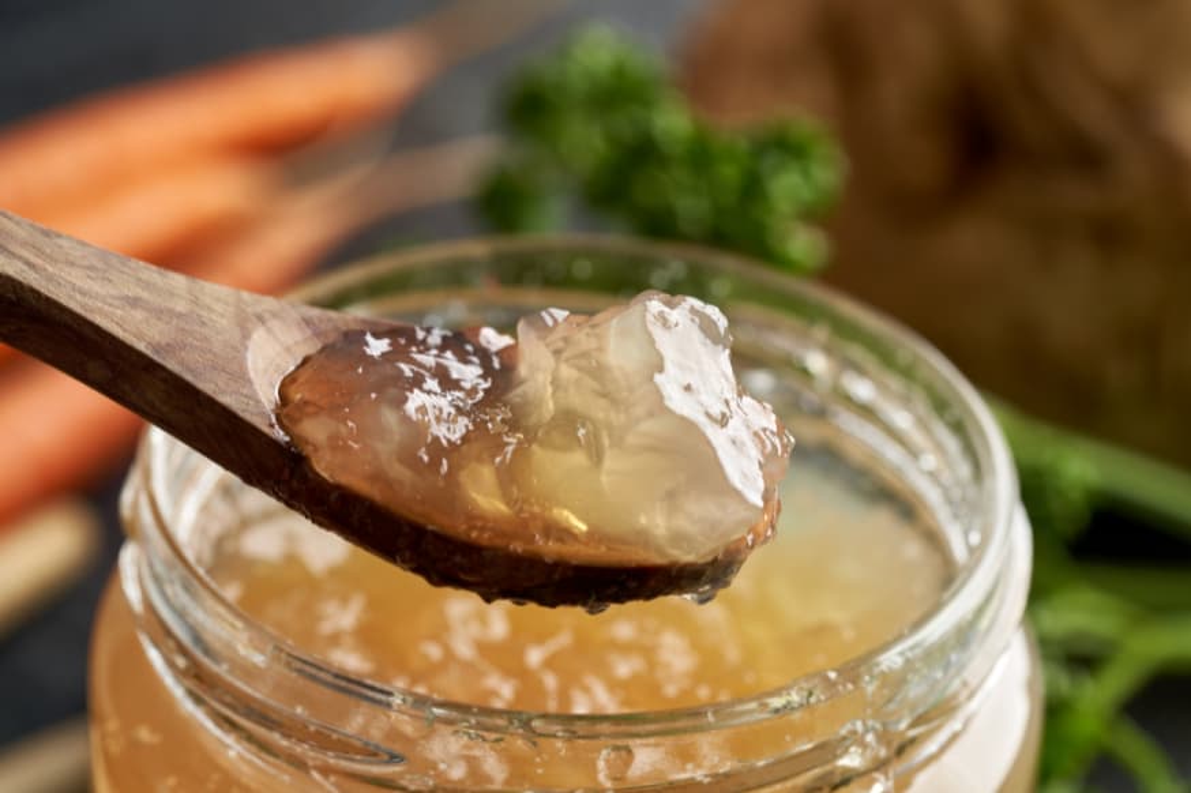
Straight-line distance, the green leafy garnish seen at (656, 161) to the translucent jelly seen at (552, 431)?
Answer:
4.6 inches.
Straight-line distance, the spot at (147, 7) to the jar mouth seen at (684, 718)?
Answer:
11.3 inches.
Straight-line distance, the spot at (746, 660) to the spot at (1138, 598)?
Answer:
4.4 inches.
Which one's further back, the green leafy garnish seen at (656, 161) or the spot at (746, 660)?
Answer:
The green leafy garnish seen at (656, 161).
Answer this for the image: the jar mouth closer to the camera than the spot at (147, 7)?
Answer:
Yes.
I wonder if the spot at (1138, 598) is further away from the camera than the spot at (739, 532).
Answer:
Yes.
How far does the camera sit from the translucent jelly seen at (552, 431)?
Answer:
8.4 inches.
